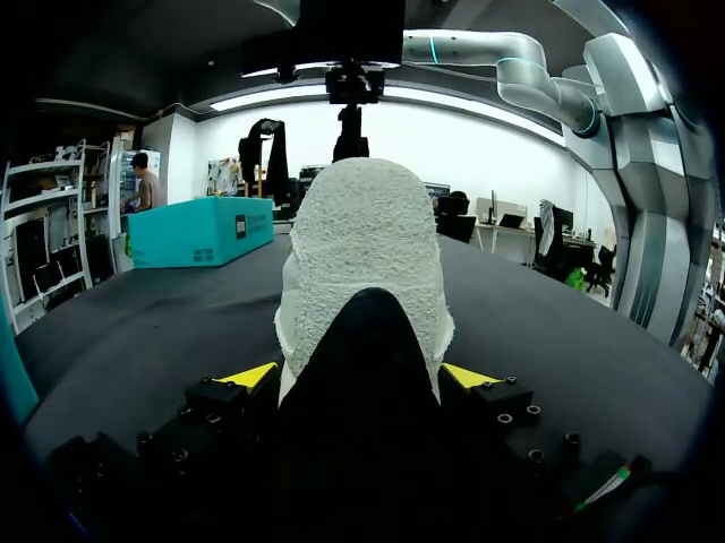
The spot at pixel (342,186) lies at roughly 9 centimeters from the camera.
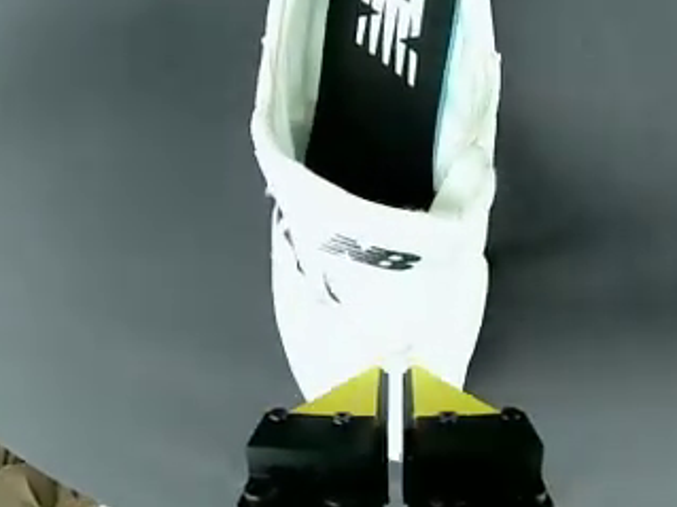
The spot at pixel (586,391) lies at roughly 24 centimeters from the camera.
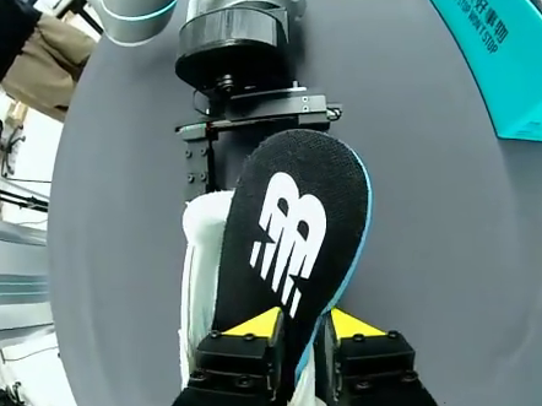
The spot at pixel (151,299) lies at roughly 24 centimeters from the camera.
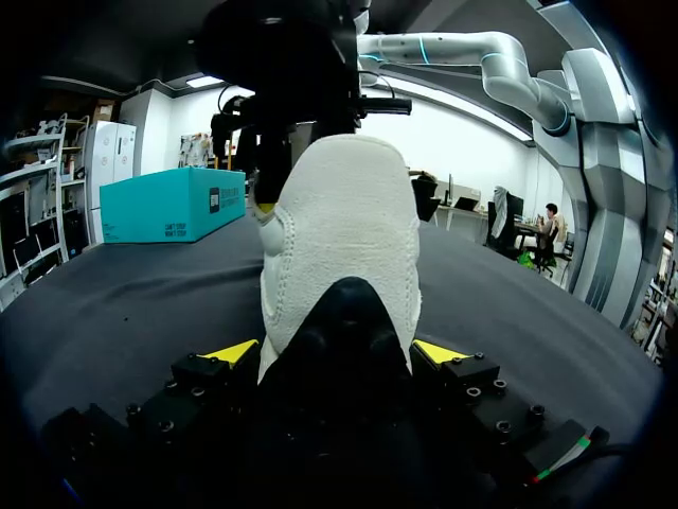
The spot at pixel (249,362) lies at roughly 8 centimeters from the camera.
